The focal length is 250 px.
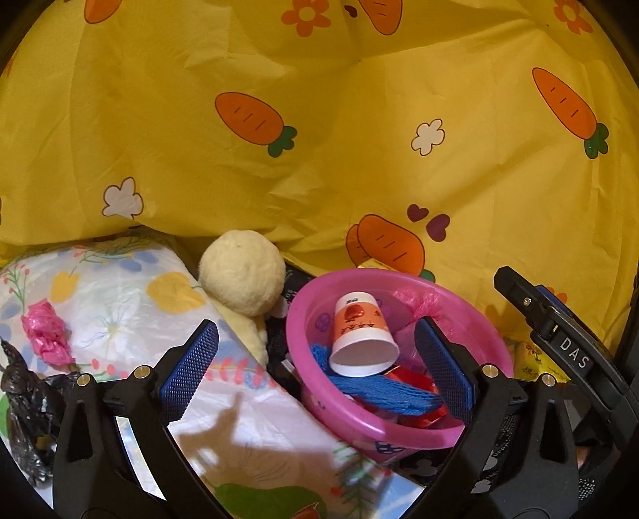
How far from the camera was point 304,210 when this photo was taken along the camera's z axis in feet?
1.679

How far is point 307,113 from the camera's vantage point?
402 millimetres

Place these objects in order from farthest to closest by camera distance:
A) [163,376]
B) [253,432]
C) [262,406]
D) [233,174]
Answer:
[233,174], [262,406], [253,432], [163,376]

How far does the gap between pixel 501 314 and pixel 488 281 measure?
0.067 meters

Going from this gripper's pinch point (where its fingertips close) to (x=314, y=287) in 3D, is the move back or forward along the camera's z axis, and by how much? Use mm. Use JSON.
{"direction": "forward", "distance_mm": 125}

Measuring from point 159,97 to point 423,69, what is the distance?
0.425 metres

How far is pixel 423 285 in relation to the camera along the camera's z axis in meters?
0.306

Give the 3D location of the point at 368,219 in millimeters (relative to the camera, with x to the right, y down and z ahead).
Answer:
(92, -62, 423)

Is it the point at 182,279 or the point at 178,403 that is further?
the point at 182,279

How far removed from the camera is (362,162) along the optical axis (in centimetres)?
42.5

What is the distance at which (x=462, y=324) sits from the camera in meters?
0.264

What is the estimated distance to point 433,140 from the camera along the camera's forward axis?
32.6 centimetres

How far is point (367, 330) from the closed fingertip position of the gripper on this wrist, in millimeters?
110

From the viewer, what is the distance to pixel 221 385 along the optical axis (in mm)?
192

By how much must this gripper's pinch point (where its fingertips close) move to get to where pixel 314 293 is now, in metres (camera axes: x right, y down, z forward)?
(-0.002, 0.005, 0.118)

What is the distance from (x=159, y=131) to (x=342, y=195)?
352 mm

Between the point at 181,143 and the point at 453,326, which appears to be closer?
the point at 453,326

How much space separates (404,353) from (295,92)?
1.440 ft

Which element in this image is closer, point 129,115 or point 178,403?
point 178,403

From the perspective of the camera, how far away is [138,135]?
0.226 m

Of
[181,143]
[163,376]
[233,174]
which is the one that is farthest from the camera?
[233,174]

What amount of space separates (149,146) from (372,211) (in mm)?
375

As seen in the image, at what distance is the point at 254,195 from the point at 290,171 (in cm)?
8.7

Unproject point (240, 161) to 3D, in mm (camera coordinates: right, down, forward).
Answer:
(-138, -169, 404)

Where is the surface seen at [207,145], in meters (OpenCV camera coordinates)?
(-0.183, -0.182, 0.350)

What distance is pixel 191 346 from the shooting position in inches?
3.29

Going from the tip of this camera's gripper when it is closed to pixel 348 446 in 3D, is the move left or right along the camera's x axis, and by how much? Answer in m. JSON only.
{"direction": "right", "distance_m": 0.028}
